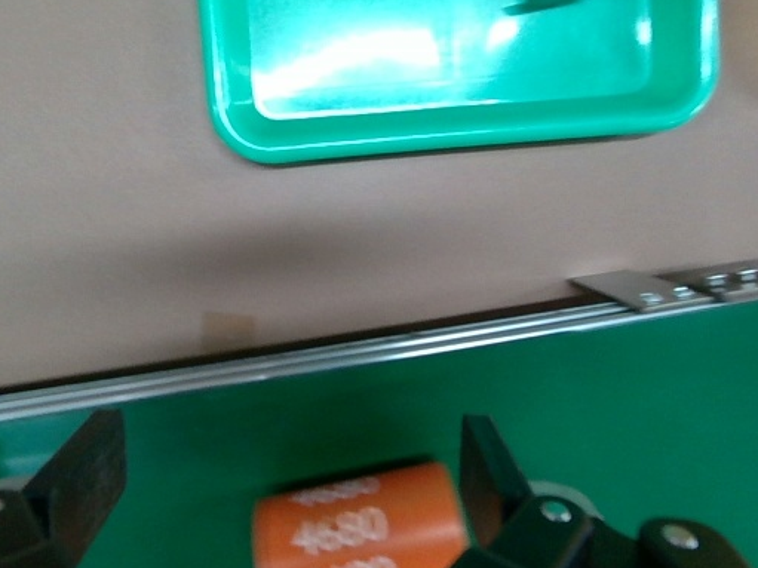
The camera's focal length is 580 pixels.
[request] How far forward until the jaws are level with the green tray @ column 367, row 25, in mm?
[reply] 151 millimeters
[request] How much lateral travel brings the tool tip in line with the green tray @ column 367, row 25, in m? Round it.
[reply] 0.03 meters to the right
